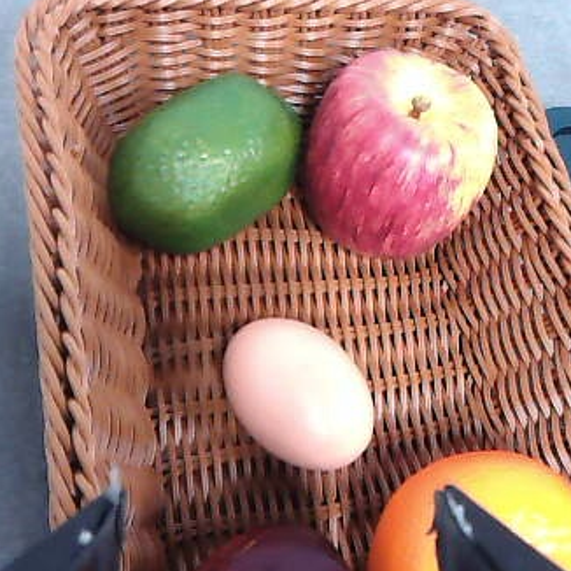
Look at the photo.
**which direction does the egg at (x=300, y=394) need to be dragged to reach the basket at (x=83, y=305), right or left?
A) left
B) right**
A) left

**Is the egg at (x=300, y=394) less than 2 centimetres in width?
A) No
B) Yes**
A) No

**Determine whether the egg at (x=300, y=394) is down or up from the basket at (x=83, y=305) in the image.
A) up
B) down**
B) down

